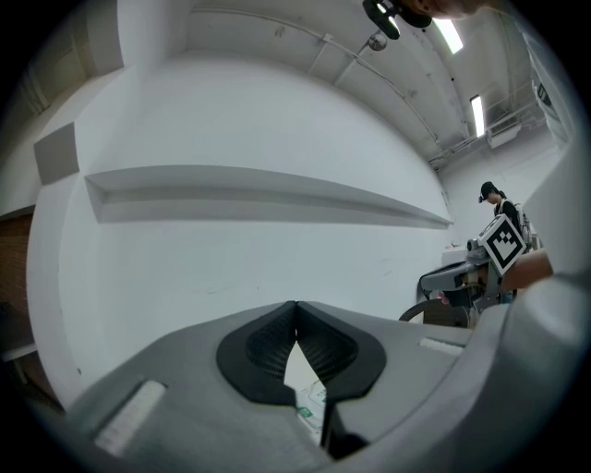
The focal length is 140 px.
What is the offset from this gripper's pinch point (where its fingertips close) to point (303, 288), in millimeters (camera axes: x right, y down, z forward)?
(30, 201, 515)

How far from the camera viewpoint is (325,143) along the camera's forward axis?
2.345 feet

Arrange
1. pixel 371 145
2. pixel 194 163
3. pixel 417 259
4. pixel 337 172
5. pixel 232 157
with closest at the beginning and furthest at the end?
pixel 194 163, pixel 232 157, pixel 337 172, pixel 371 145, pixel 417 259

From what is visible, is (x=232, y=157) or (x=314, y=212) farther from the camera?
(x=314, y=212)

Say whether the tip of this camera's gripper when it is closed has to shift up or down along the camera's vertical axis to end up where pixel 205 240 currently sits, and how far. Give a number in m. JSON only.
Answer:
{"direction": "up", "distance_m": 0.028}

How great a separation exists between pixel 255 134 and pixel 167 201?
1.593ft

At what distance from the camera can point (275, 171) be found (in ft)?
1.72

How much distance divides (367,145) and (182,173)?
4.148ft

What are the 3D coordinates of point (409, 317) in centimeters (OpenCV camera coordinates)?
(94.4, 68.7, 85.6)

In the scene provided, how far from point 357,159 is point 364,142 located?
13.00 inches

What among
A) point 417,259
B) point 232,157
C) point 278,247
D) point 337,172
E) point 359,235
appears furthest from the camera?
point 417,259

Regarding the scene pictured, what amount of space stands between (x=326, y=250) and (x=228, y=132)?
0.73 metres

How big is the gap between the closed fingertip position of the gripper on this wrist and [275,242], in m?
0.53

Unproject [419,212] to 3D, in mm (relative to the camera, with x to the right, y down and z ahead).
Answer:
(1454, -261, 1299)

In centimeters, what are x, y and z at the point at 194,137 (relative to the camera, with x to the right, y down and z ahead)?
(-40.1, -38.7, 41.5)

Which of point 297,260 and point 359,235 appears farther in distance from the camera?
point 359,235

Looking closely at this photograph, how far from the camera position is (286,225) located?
0.67 m

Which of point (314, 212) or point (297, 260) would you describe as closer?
point (297, 260)

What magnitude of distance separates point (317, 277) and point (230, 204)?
53.6 cm

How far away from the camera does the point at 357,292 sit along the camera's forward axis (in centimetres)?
75.5

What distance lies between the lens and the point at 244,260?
554 millimetres

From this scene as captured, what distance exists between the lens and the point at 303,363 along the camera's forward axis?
1.310 ft

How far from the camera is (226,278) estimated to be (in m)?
0.51

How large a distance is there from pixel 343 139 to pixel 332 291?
0.98 meters

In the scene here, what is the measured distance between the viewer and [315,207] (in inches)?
30.47

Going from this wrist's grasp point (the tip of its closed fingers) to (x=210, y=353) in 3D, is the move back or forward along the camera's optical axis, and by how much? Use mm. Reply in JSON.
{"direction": "back", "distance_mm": 66}

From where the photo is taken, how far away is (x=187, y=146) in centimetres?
39.8
